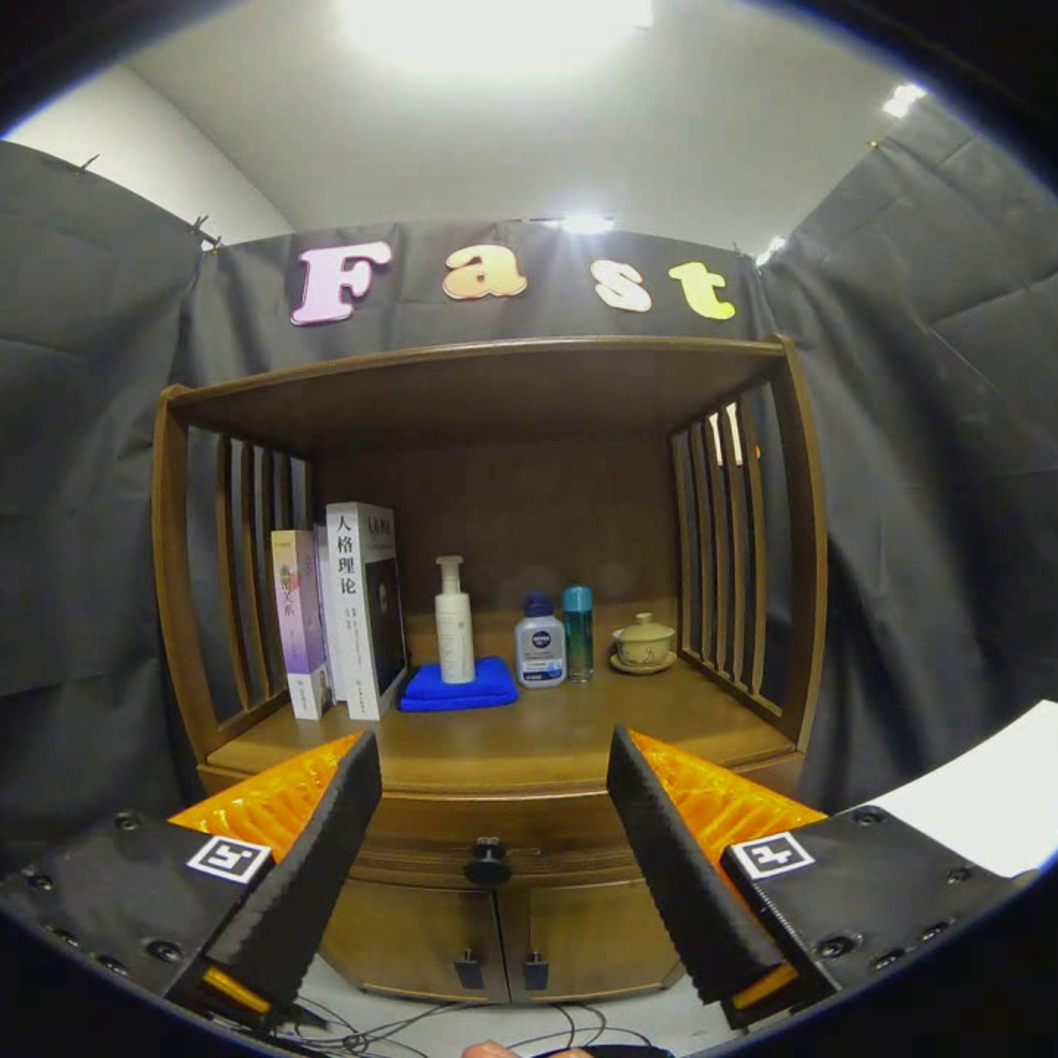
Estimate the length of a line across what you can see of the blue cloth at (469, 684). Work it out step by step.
Actual size: about 12.9 cm
Edges: (401, 692), (512, 679)
Size in the image = sqrt((512 - 401)^2 + (692 - 679)^2) = 112 px
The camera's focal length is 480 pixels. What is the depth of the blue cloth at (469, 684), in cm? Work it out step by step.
Distance = focal length * actual size / size in the image = 480 * 12.9 / 112 = 55.3 cm
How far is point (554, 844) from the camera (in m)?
0.314
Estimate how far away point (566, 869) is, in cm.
31.2
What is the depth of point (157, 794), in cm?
64.1
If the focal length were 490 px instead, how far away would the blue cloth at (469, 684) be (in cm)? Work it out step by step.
Distance = focal length * actual size / size in the image = 490 * 12.9 / 112 = 56.4 cm
